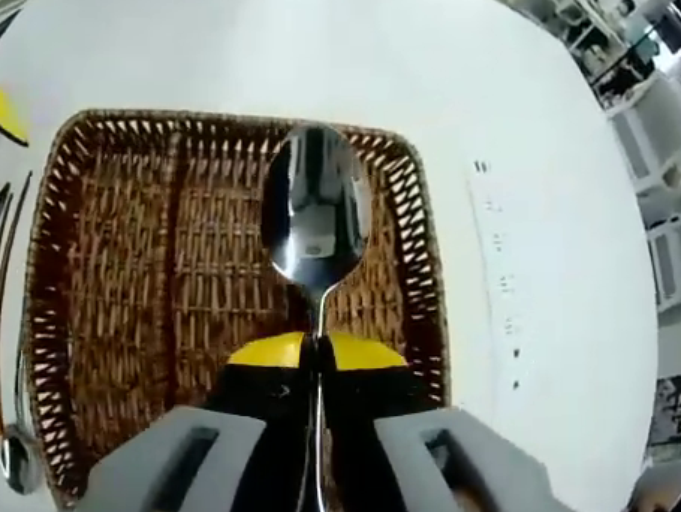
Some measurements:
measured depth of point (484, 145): 319 mm.
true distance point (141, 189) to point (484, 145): 339 mm.
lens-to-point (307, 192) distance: 120 mm.
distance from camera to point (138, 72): 206 mm.
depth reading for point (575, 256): 336 mm.
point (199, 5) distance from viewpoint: 242 mm.
